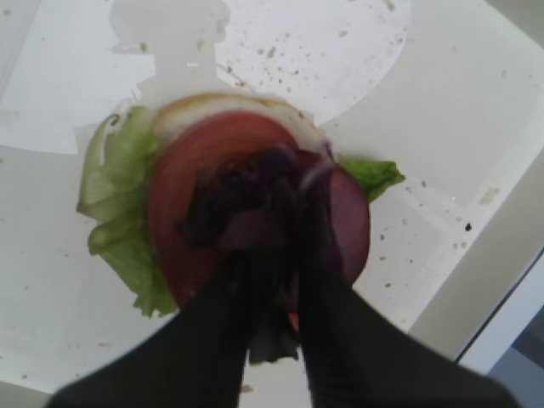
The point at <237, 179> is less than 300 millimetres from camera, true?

yes

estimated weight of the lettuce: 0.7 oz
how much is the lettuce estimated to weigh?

0.7 oz

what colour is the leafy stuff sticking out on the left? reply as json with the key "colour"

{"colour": "green"}

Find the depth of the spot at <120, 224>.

around 137 millimetres

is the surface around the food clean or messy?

it's messy, with crumbs and specks scattered over it.

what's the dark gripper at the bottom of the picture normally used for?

it's used for grabbing and holding things.

